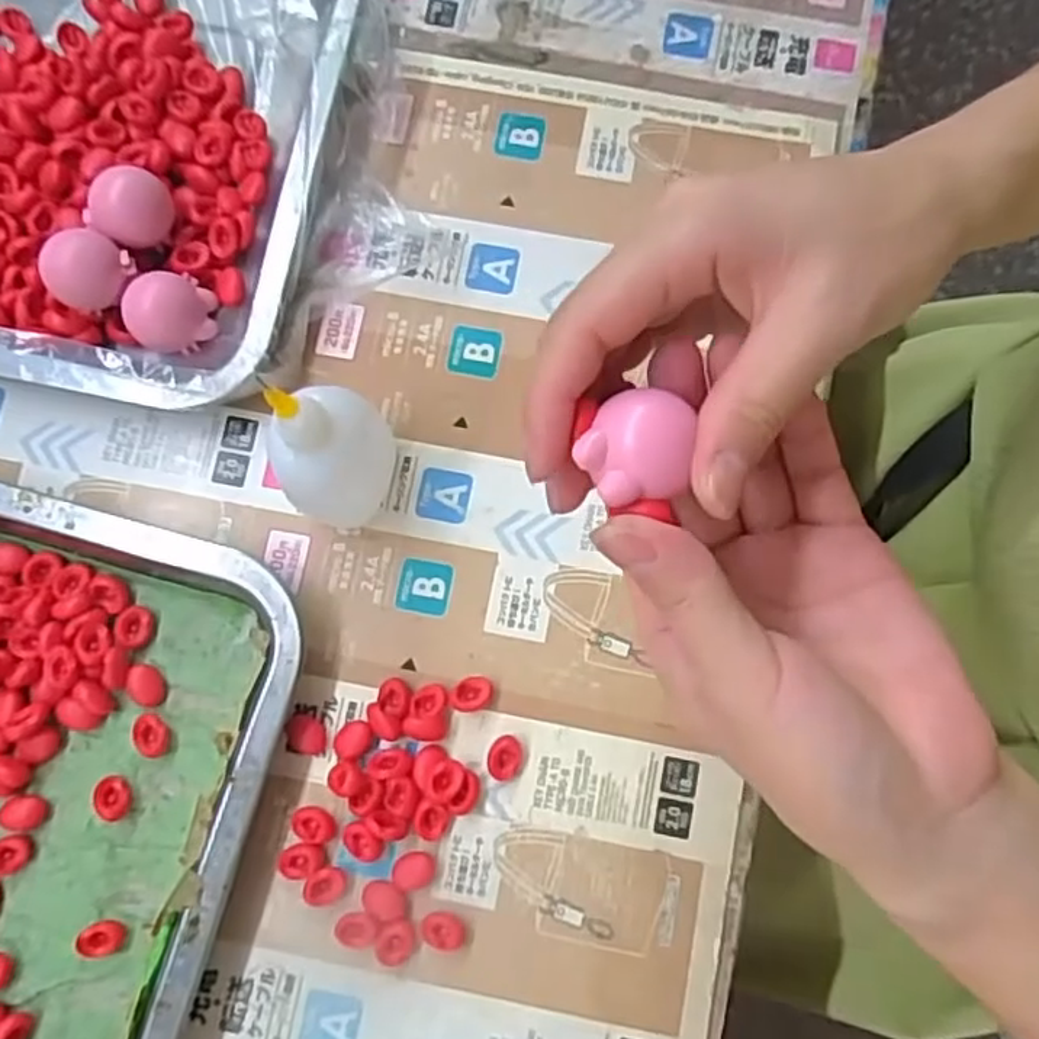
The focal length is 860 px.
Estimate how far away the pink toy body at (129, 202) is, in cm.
32.6
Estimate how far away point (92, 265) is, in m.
0.309
